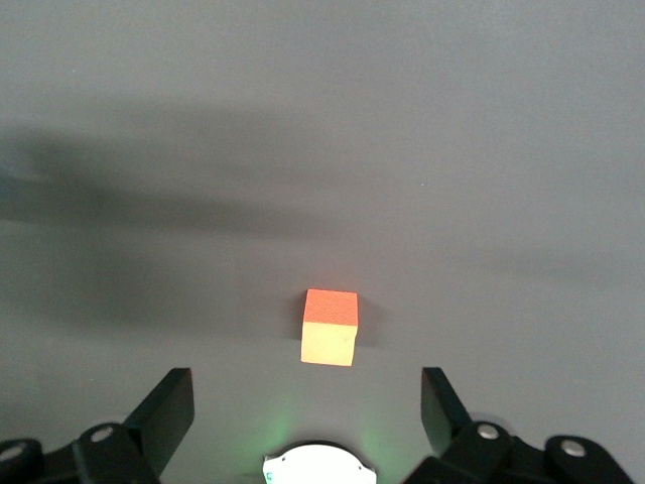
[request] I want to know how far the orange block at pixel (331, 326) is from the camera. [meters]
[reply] Depth: 0.428 meters.
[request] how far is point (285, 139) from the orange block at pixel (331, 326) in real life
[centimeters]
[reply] About 20.3 centimeters.
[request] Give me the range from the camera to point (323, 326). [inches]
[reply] The camera is 16.9 inches from point (323, 326).
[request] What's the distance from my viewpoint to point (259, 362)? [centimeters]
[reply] Roughly 54.1 centimeters from the viewpoint.
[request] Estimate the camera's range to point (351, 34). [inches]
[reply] Maybe 13.4 inches.
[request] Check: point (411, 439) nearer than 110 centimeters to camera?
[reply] yes
